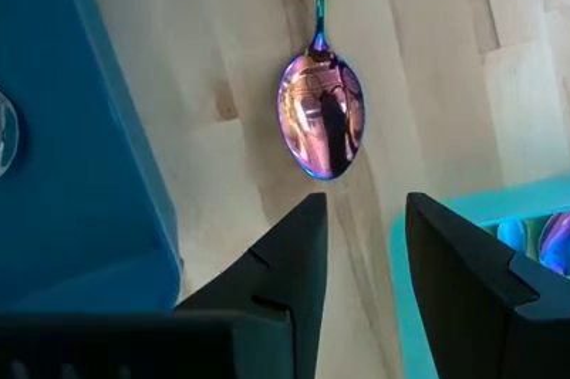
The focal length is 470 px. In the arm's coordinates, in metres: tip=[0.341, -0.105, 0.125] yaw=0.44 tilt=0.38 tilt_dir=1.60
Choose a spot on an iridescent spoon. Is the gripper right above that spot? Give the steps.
Iridescent spoon: pixel (321, 97)
Going straight down, the gripper lands at: (321, 180)
Gap right in the image ≈ 0.000 m
Gap up in the image ≈ 0.038 m
Image right, in the arm's axes = (cos(yaw), sin(yaw)) = (cos(0.44), sin(0.44)) = (0.905, 0.426)
Image up, in the arm's axes = (-sin(yaw), cos(yaw)) = (-0.426, 0.905)
Move = gap right * image right + gap up * image up = 0.000 * (0.905, 0.426) + 0.038 * (-0.426, 0.905) = (-0.016, 0.034) m
Goal = tip + move = (0.341, -0.105) + (-0.016, 0.034) = (0.325, -0.071) m
Distance to move = sqrt((-0.016)^2 + 0.034^2) = 0.038 m
Lined up (within 0.02 m)? 0.038 >= 0.02, so no
